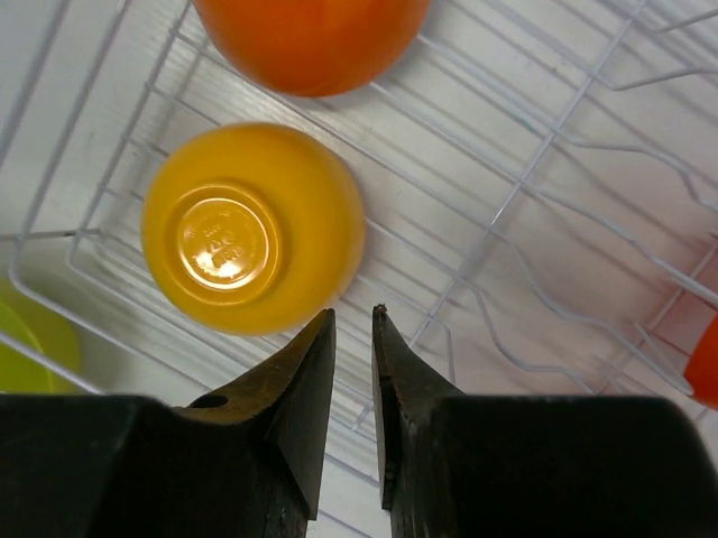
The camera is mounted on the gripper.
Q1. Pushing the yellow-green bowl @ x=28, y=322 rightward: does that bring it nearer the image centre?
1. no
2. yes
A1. 2

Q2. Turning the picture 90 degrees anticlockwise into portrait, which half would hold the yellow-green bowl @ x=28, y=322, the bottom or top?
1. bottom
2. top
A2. 1

